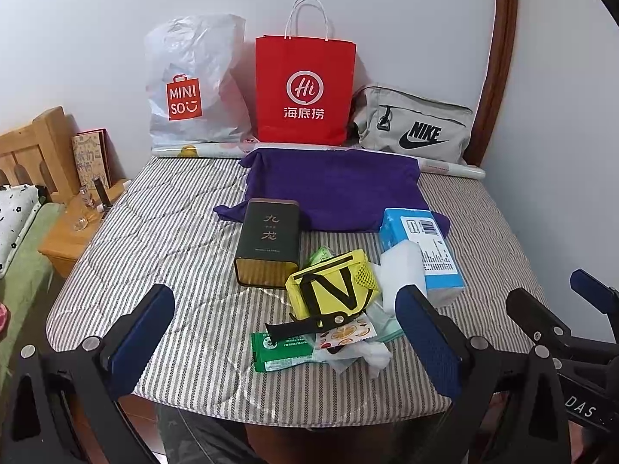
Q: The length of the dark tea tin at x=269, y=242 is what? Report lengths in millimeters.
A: 131 mm
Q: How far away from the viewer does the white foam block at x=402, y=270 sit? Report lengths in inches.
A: 11.2 in
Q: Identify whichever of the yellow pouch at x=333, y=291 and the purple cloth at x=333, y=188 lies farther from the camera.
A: the purple cloth
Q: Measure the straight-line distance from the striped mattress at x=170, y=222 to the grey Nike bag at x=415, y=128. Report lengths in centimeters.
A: 59.2 cm
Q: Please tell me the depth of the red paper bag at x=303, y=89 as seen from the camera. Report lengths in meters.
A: 0.566 m
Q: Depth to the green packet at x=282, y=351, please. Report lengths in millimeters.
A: 280 mm
